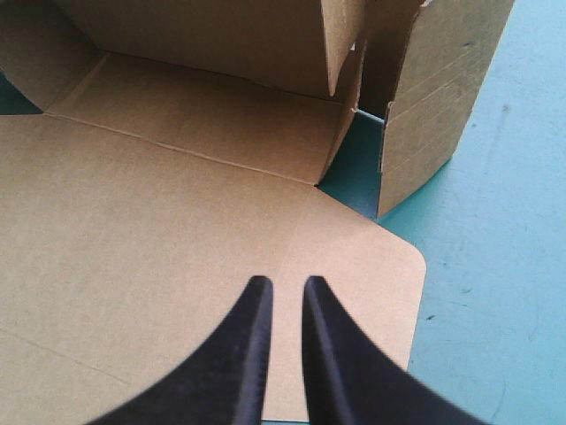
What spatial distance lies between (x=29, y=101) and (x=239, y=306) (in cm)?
41.1

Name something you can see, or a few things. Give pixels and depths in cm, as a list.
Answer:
- box lid (160, 213): 34.8 cm

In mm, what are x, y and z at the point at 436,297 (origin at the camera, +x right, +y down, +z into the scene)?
(106, 72, 301)

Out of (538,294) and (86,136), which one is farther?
(86,136)

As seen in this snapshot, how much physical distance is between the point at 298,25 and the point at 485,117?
18.8 cm

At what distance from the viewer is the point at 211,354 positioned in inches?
3.14

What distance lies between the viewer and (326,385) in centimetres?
7.3

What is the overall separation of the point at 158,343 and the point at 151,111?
216 millimetres

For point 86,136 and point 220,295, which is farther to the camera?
point 86,136

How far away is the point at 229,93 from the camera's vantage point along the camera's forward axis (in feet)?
1.372

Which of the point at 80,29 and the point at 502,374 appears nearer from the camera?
the point at 502,374

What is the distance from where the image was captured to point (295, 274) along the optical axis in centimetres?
31.5

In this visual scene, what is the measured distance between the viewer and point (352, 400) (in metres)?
0.066

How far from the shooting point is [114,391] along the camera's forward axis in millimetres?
278

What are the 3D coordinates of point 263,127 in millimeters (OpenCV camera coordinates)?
(-16, -57, 391)

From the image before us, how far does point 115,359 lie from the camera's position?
288mm

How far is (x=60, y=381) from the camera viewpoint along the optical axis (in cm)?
28.3

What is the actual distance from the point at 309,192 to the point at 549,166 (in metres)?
0.194
